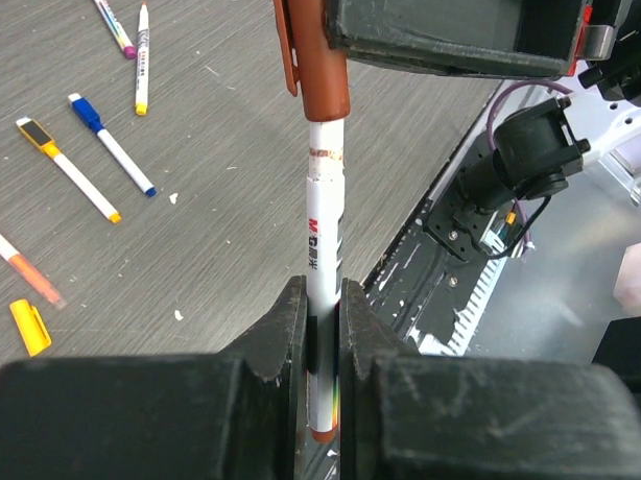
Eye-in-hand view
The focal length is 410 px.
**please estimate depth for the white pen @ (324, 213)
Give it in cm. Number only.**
10

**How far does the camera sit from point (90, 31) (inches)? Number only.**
15

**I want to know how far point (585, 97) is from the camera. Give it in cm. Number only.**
38

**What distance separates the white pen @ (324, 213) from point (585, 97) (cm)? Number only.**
39

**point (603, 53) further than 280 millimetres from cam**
No

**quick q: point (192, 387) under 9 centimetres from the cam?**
Yes

